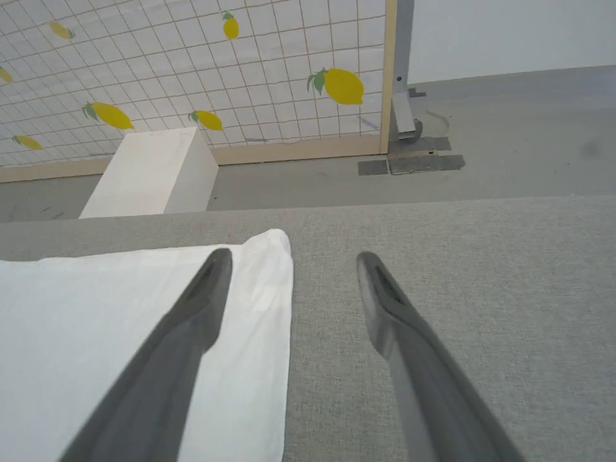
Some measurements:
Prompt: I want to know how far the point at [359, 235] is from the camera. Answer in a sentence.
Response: The point at [359, 235] has a depth from the camera of 0.289 meters.

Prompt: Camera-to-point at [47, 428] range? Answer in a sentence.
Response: Measured from the camera, the point at [47, 428] is 0.214 meters away.

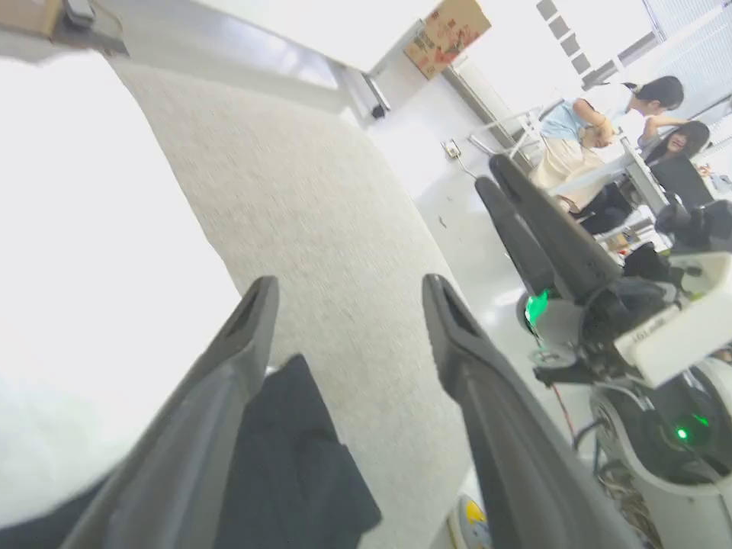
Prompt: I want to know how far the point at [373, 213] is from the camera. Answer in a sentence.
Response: The point at [373, 213] has a depth from the camera of 0.483 meters.

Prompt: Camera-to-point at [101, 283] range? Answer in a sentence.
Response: Measured from the camera, the point at [101, 283] is 0.203 meters away.

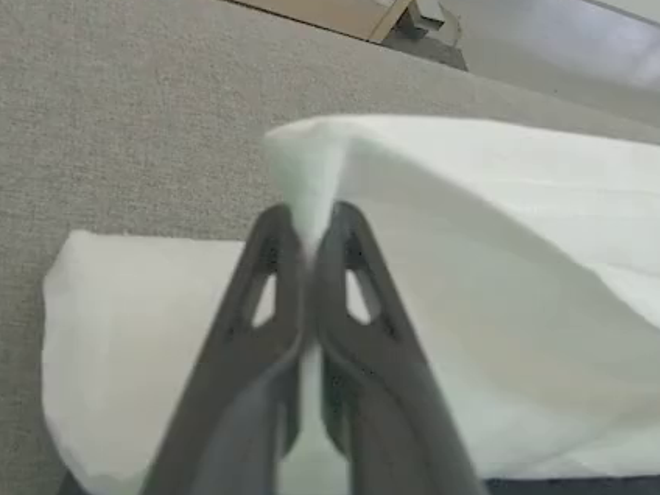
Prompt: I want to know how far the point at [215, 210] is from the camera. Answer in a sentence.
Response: The point at [215, 210] has a depth from the camera of 0.282 meters.

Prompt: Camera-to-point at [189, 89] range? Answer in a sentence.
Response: Measured from the camera, the point at [189, 89] is 0.317 meters away.

